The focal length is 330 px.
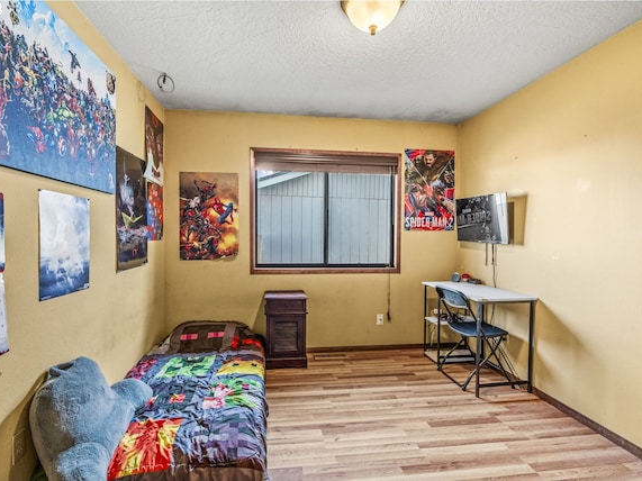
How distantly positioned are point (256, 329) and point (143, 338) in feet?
3.80

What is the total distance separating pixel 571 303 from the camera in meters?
2.56

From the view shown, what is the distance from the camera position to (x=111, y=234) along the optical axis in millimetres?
2275

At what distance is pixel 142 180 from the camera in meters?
2.83

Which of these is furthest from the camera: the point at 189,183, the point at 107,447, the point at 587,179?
the point at 189,183

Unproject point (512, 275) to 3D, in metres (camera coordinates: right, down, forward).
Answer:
(1.79, 0.33, 3.19)

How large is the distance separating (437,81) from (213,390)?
3.02m

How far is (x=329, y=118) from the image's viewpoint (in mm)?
3778

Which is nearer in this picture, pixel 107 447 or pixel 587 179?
pixel 107 447

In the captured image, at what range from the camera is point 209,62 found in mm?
2509

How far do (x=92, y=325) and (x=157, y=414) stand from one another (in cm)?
68

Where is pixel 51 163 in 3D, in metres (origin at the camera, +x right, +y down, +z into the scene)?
(-1.32, -0.38, 1.58)

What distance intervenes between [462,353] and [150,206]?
3.66 metres

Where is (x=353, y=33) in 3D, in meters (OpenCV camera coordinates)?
(0.21, -1.34, 2.16)

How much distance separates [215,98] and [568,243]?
3.28 m

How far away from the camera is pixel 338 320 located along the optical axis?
384 cm

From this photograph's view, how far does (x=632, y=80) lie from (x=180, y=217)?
150 inches

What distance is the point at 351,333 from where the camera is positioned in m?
3.87

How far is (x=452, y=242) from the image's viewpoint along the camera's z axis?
4069 millimetres

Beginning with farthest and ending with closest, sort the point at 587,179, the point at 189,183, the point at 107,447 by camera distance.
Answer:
the point at 189,183, the point at 587,179, the point at 107,447

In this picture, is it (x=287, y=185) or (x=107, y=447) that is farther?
(x=287, y=185)

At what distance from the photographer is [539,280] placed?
2877mm
